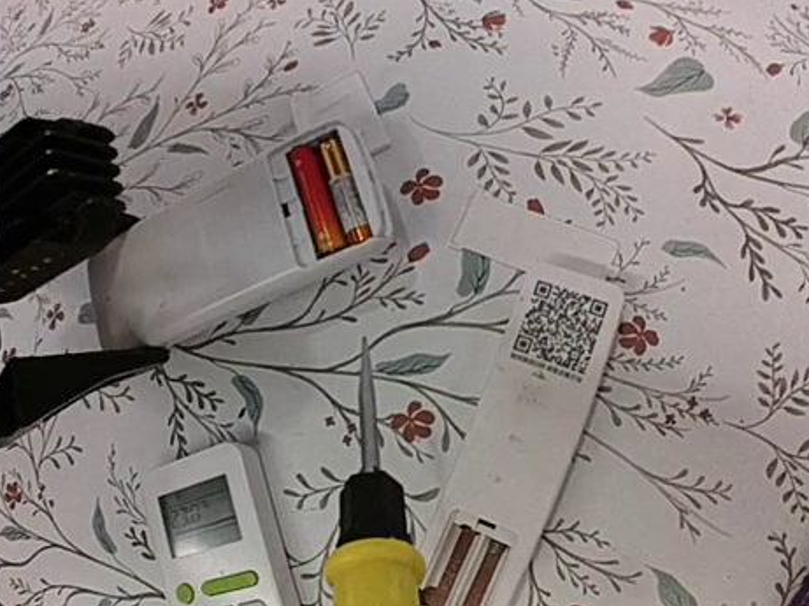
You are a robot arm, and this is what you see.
> To slide the white remote to the horizontal centre of the photo, which way should it move, right or left?
A. right
B. left
A
> A crop window is centered on the white remote. To re-center it on the black QR code, which way should it slide, right or left?
A. right
B. left
A
